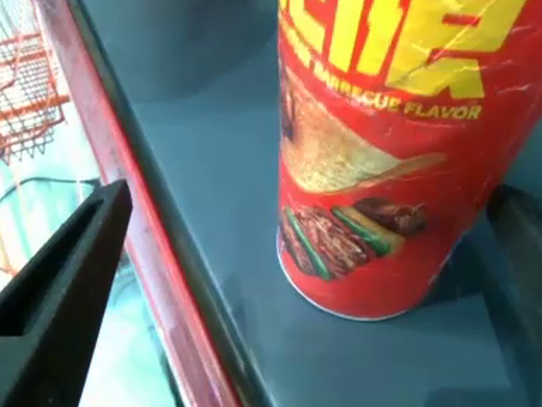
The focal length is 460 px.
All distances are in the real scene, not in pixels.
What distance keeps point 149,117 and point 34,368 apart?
0.20 meters

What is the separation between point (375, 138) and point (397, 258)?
5.4 centimetres

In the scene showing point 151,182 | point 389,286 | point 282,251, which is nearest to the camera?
point 389,286

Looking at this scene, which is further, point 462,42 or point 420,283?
point 420,283

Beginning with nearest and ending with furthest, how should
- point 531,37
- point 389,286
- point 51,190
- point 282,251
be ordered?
1. point 531,37
2. point 389,286
3. point 282,251
4. point 51,190

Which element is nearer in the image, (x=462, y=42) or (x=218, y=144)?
(x=462, y=42)

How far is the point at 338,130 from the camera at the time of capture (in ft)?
0.34

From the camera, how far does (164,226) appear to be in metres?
0.22

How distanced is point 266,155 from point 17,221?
144.0cm

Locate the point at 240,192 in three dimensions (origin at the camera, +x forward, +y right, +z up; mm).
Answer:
(227, -15, 6)

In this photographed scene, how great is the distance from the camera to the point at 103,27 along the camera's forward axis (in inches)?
11.96

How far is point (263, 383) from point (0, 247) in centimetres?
150.8

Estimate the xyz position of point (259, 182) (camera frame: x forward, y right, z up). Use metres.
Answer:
(0.231, -0.006, 0.011)

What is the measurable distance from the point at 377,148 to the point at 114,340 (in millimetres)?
1265

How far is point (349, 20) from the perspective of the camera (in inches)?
3.20

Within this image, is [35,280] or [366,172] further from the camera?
[366,172]

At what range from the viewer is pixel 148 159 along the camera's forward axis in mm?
242

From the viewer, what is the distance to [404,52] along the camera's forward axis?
0.08 meters

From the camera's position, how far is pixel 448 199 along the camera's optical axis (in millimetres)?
119

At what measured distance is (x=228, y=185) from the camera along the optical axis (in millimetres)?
230

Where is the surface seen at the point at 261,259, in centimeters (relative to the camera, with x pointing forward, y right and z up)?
(20.5, -0.4, -2.5)

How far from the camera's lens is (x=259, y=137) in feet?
0.82
